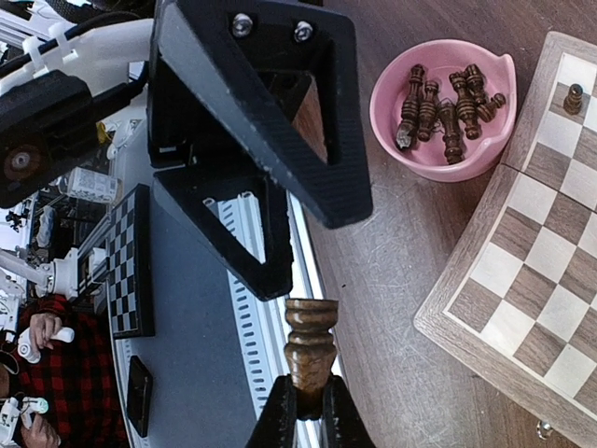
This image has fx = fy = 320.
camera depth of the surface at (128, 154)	26.6 in
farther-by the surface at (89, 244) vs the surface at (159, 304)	9.5 in
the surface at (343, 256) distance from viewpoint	11.9 in
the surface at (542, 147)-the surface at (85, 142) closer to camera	The surface at (85, 142)
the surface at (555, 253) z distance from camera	6.7 in
